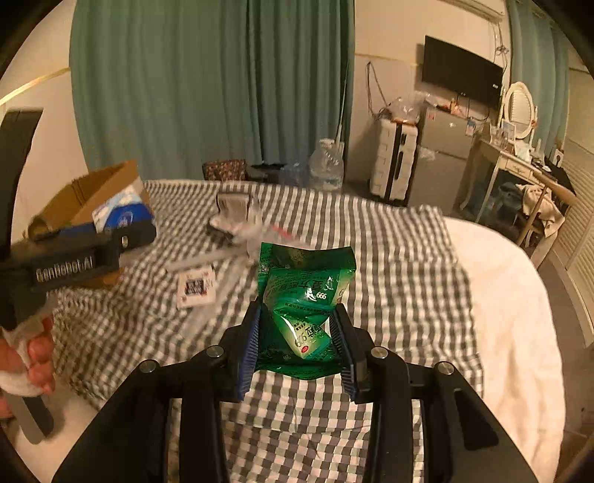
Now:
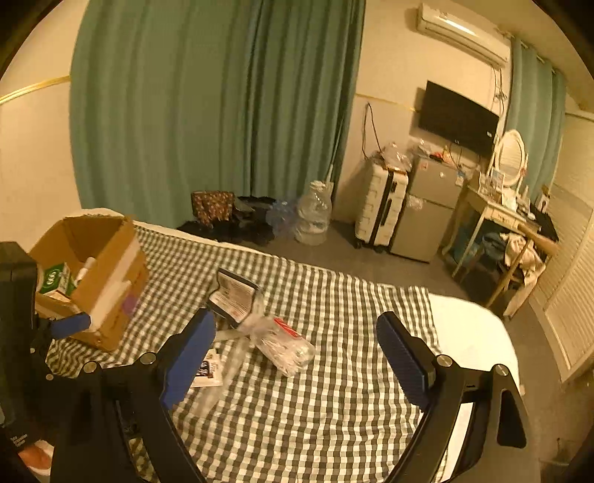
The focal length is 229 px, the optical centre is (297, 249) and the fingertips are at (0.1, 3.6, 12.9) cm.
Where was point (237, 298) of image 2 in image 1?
[235, 215]
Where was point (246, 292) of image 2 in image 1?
[241, 203]
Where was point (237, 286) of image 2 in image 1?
[234, 201]
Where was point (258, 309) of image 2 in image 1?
[255, 219]
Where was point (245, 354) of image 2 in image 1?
[242, 270]
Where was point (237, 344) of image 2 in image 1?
[235, 262]
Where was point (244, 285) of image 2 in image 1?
[239, 197]
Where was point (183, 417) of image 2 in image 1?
[170, 339]
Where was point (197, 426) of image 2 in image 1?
[183, 347]
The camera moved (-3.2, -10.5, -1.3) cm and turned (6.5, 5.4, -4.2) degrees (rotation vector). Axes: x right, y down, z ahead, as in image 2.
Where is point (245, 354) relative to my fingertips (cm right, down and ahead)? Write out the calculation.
Same point in image 1: (242, 270)
Lens distortion: too large to triangulate
Estimated depth ≈ 32.8 cm
Right of the camera ≈ -8.3 cm
Down from the camera ≈ 16.6 cm
Offset = (right, down, depth) - fingertips = (-8.3, 16.6, 32.8) - (0.1, 3.6, 12.9) = (-8.4, 13.0, 19.9) cm
Would closing now pinch that exact spot? no
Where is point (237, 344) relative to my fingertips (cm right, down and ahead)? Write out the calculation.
Same point in image 1: (235, 262)
Lens distortion: too large to triangulate
Estimated depth ≈ 33.9 cm
Right of the camera ≈ -9.8 cm
Down from the camera ≈ 15.4 cm
Offset = (right, down, depth) - fingertips = (-9.8, 15.4, 33.9) - (0.1, 3.6, 12.9) = (-9.9, 11.8, 21.0) cm
Would closing now pinch that exact spot? no
